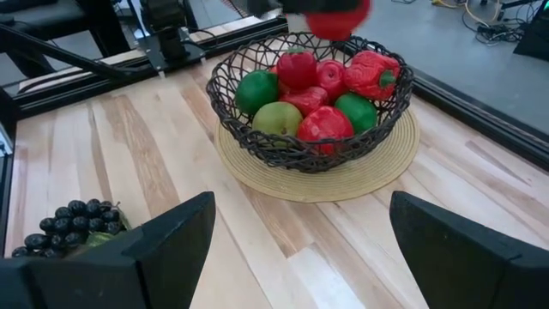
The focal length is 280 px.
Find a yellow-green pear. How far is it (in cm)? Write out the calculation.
Pixel: (276, 120)
Opposite edges: (254, 114), (301, 121)
Apparent span = sqrt((301 - 254)^2 + (121 - 114)^2) = 48 px
Physical span ≈ 7.2 cm
Depth = focal length * physical span / apparent span = 280 * 7.2 / 48 = 42.0 cm
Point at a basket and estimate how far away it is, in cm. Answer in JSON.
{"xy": [299, 154], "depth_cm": 34.9}
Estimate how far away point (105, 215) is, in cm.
36.5
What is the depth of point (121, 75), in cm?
63.7
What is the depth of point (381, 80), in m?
0.417
